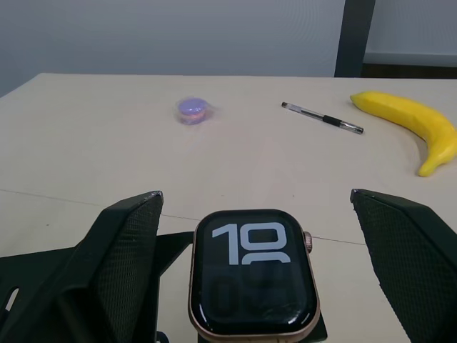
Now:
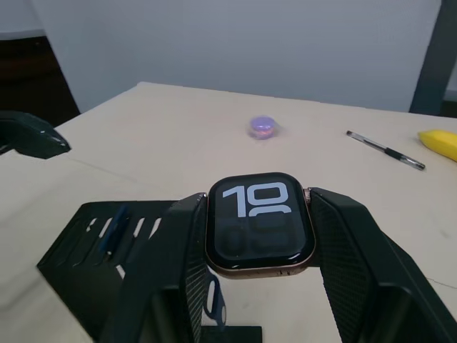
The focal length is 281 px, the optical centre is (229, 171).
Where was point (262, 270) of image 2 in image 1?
on the gripper
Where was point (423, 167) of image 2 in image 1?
[361, 131]
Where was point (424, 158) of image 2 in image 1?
[361, 121]
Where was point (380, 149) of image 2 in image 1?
[319, 118]
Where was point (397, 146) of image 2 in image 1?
[333, 112]
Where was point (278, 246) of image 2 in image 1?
on the gripper
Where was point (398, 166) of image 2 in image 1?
[338, 134]
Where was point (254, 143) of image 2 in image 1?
[186, 130]
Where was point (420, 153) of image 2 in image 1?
[356, 116]
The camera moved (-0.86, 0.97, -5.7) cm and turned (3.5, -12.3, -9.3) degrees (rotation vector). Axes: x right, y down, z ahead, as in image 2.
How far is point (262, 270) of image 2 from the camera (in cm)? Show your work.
Match in image 1: it moves with the camera, so can't triangulate
Depth ≈ 8.4 cm
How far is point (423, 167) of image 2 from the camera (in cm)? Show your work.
Match in image 1: (361, 131)
Lens distortion: small
With the camera's turn undone = (361, 131) rotated by (-3.5, 12.3, 9.3) degrees = (447, 174)
Shift in x = 447 - 423 = 24 px
Pixels from centre = 447 - 229 = 218 px
Depth = (focal length × move right - pixels from centre × move ahead) / shift = (281 × (-0.86) - 218 × (-5.7)) / 24 = (-241.66 - (-1242.6)) / 24 = 1000.94 / 24 = 41.7 cm
